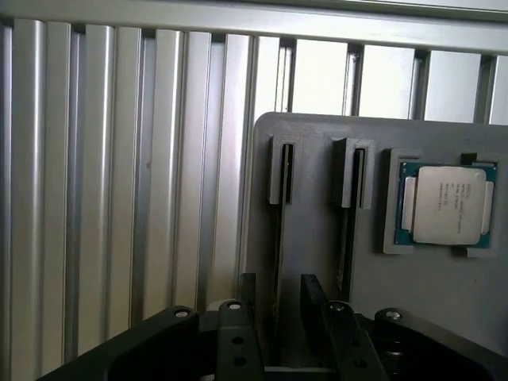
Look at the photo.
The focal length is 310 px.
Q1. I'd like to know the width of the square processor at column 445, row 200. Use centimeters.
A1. 5 centimeters

